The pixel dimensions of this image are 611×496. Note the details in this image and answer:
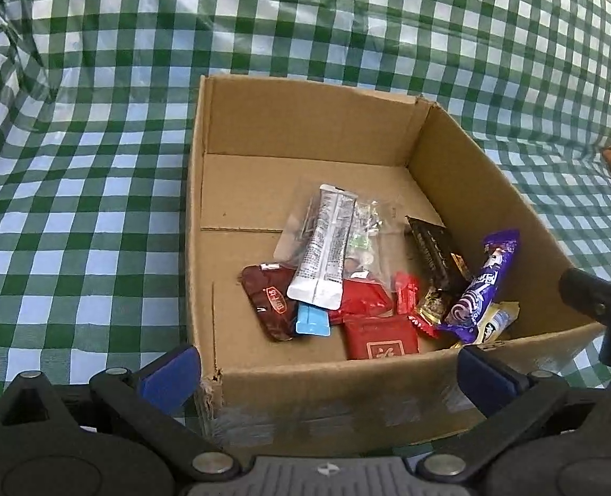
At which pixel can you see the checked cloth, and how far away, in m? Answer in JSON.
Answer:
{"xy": [76, 164], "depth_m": 0.446}

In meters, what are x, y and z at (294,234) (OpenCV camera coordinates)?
(-0.010, -0.012, 0.355)

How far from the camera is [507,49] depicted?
0.626 m

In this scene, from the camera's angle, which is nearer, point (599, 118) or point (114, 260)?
point (114, 260)

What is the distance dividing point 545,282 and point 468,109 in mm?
498

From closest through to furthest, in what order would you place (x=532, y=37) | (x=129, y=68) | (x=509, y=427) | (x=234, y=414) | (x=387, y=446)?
1. (x=509, y=427)
2. (x=234, y=414)
3. (x=387, y=446)
4. (x=129, y=68)
5. (x=532, y=37)

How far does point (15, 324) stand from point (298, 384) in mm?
280

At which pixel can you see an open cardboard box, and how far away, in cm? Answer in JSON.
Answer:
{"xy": [469, 174], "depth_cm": 39.8}

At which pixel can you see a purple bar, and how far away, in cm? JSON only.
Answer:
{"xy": [487, 288], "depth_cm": 30.0}

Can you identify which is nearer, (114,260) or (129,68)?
(114,260)

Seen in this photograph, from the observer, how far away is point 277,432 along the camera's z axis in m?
0.191

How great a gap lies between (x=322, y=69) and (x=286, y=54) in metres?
0.064

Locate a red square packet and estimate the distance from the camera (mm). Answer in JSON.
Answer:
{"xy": [381, 344], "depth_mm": 300}

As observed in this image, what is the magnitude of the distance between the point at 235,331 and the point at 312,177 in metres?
0.232

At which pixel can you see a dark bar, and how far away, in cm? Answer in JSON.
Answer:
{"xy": [434, 248], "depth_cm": 36.7}

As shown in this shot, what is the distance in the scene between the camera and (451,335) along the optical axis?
0.309m

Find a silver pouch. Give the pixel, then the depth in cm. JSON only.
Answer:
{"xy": [323, 248], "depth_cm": 33.4}

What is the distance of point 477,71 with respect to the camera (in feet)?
2.104

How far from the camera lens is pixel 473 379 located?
0.114 meters

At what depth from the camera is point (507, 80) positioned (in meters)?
0.659

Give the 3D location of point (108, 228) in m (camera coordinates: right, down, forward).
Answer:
(-0.209, -0.021, 0.382)

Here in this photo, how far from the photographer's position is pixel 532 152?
27.89 inches

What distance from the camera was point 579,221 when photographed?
0.585 metres
